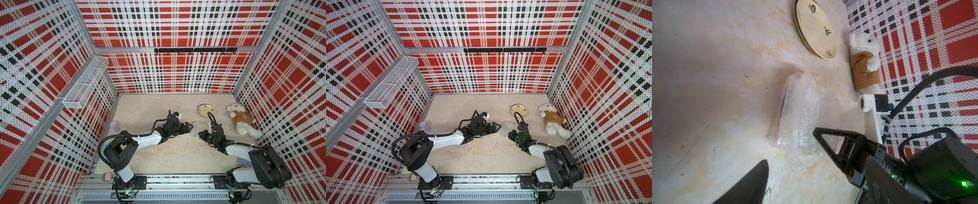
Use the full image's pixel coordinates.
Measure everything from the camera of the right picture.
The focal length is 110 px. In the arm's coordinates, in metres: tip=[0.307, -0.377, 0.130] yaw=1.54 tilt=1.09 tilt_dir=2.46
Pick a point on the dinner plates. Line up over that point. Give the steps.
Dinner plates: pixel (816, 31)
Going straight down, the gripper lands at: (756, 155)
Offset right in the image: about 0.104 m
Offset up in the image: about 0.283 m
Image right, in the arm's axes = (cos(yaw), sin(yaw)) = (cos(1.54), sin(1.54)) = (0.031, 1.000)
Image up, in the arm's axes = (-sin(yaw), cos(yaw)) = (-1.000, 0.031)
Move = offset right * image right + offset up * image up = 0.104 * (0.031, 1.000) + 0.283 * (-1.000, 0.031) = (-0.280, 0.113) m
New position = tip + move = (0.307, -0.377) + (-0.280, 0.113) = (0.027, -0.264) m
Distance to move = sqrt((-0.280)^2 + 0.113^2) = 0.302 m
Lined up before moving (within 0.02 m)? 0.302 >= 0.02, so no
